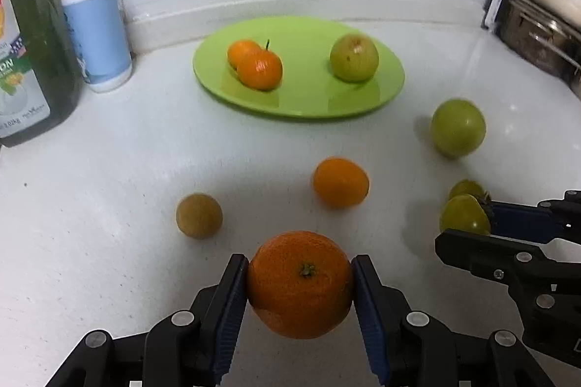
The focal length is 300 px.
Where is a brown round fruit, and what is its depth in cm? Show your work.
Location: (199, 216)
Endpoints: (175, 216), (223, 216)
Apparent span = 223 - 175 = 48 px
Actual span ~ 2.8 cm
Depth = focal length * actual span / apparent span = 300 * 2.8 / 48 = 17.5 cm
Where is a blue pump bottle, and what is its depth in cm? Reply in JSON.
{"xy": [96, 19], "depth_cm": 20.4}
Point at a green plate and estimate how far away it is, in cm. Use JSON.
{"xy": [303, 103], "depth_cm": 24.9}
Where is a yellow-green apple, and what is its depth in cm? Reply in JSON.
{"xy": [354, 57], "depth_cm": 25.9}
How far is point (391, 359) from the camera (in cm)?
6.8
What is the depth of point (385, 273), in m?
0.170
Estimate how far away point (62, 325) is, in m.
0.126
